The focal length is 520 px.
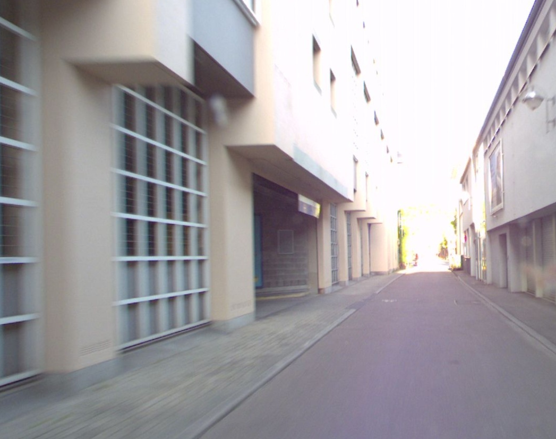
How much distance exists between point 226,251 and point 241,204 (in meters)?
1.30

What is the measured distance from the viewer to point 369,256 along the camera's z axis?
34.2 meters

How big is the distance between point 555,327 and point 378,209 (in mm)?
25186

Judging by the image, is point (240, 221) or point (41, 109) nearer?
point (41, 109)

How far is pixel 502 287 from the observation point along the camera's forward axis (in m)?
20.2

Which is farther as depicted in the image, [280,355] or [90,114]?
[280,355]

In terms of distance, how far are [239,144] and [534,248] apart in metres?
10.2

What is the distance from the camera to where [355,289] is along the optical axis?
2205cm

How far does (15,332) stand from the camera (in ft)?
20.7

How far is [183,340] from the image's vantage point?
941cm

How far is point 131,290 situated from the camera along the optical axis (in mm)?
8332

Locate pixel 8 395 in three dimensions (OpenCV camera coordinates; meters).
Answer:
(-2.60, 1.80, 6.14)

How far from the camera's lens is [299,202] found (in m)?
17.5

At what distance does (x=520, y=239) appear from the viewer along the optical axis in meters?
18.0

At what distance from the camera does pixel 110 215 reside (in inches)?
284

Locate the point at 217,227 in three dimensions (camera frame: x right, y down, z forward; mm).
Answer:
(-1031, 176, 10876)

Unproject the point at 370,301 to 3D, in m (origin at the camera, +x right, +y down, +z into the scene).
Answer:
(3.09, 2.67, 16.66)

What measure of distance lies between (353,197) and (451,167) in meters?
29.9

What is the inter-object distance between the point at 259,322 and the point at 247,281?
932mm

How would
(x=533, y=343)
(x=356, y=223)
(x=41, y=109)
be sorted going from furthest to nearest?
(x=356, y=223)
(x=533, y=343)
(x=41, y=109)

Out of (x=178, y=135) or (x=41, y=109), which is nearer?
(x=41, y=109)

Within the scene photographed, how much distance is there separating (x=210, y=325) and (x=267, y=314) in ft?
8.46

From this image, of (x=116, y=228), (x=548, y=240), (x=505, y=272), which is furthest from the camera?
(x=505, y=272)
